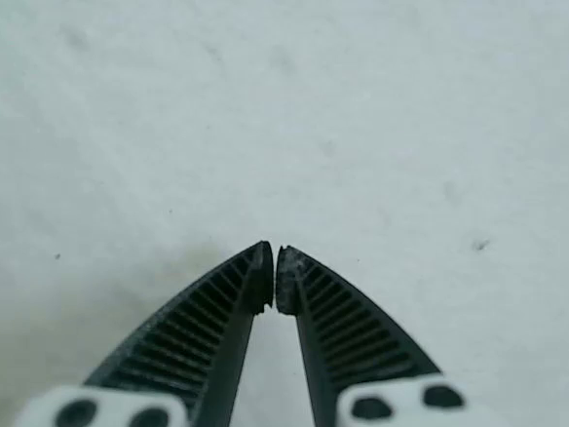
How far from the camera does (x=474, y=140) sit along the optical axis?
0.569ft

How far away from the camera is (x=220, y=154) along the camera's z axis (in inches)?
5.94

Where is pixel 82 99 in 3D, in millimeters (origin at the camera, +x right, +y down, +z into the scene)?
(-65, -37, 143)

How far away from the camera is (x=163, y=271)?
0.145m

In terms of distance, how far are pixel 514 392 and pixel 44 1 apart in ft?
0.714

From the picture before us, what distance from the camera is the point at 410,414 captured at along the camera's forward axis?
7.6 cm

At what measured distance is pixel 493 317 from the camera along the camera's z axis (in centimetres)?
17.1

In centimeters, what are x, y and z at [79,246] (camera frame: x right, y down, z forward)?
(-6.4, 1.0, 14.0)

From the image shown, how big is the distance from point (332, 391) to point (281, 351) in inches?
2.74

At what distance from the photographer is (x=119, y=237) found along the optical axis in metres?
0.144

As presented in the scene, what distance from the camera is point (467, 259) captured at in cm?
17.0

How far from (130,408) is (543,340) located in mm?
163

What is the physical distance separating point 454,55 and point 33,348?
0.181 metres

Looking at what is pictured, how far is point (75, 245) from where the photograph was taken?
140mm

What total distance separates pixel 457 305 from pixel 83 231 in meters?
0.135

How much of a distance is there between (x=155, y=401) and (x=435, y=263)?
120mm

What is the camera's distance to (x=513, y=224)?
0.577 ft

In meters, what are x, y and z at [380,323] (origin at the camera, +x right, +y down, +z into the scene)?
(0.021, 0.024, 0.097)
